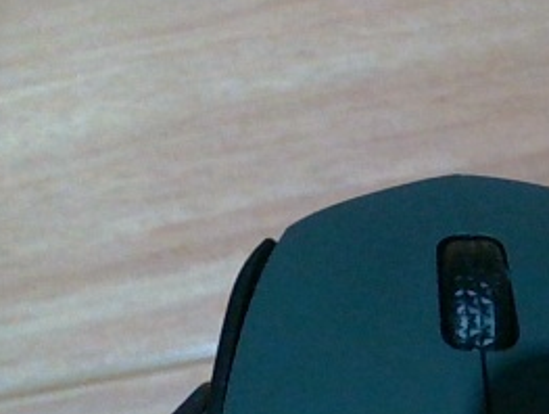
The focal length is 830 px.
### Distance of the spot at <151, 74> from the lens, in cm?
18.6 cm.

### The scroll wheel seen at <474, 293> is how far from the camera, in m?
0.085 m.

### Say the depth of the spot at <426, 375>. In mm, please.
79 mm.

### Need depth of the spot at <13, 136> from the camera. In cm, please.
18.6 cm.

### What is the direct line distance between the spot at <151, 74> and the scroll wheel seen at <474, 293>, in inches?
4.6 in.

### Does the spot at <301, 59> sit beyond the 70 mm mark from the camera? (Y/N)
Y.

